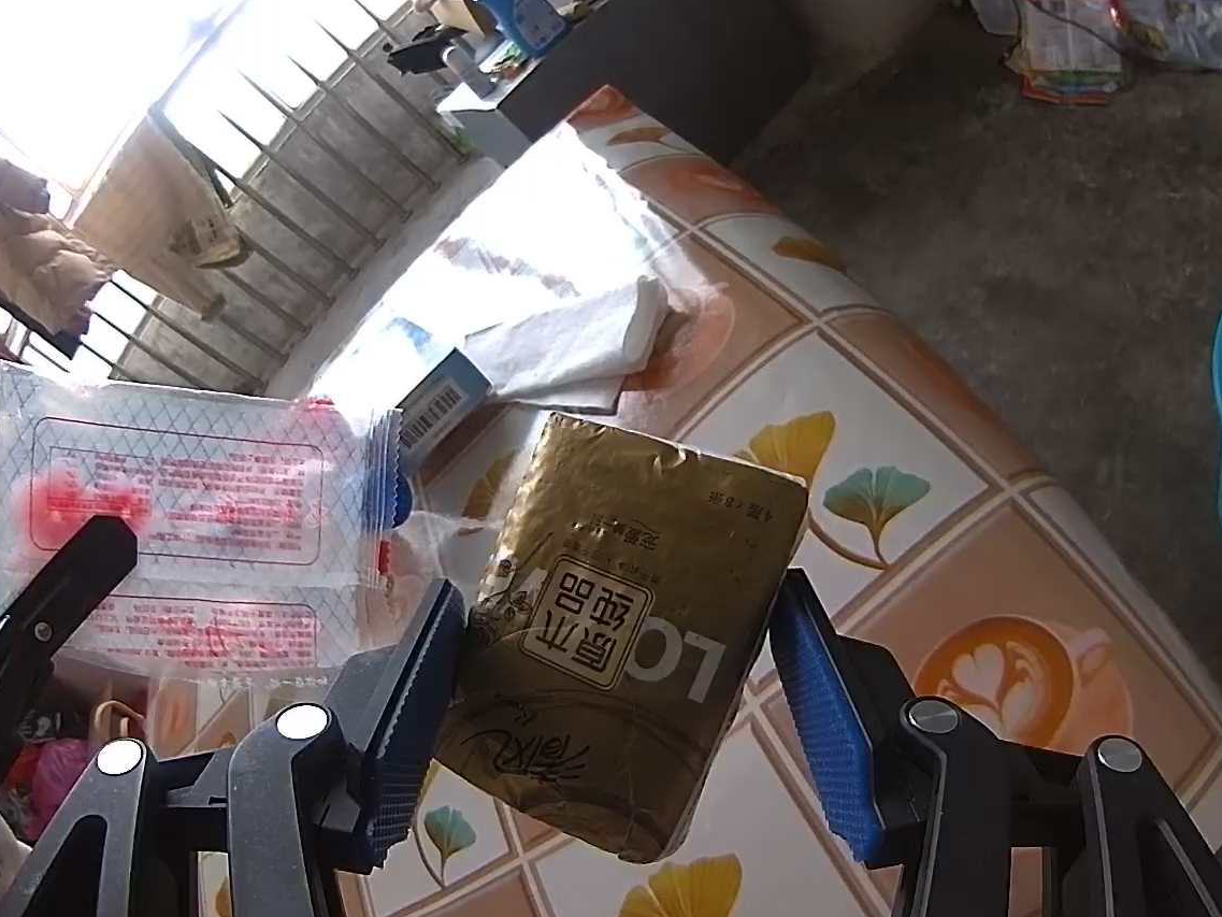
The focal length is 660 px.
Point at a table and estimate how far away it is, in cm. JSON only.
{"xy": [983, 584], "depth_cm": 15.3}
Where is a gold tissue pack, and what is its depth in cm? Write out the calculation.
Pixel: (629, 638)
Endpoints: (482, 583), (743, 682)
Size in pixels = √((743 - 482)² + (682 - 583)²) = 279 px
True size ≈ 4.9 cm
Depth = focal length · true size / size in pixels = 660 · 4.9 / 279 = 11.6 cm
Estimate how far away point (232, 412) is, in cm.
17.3
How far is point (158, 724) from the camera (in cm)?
43.6
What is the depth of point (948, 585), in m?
0.158
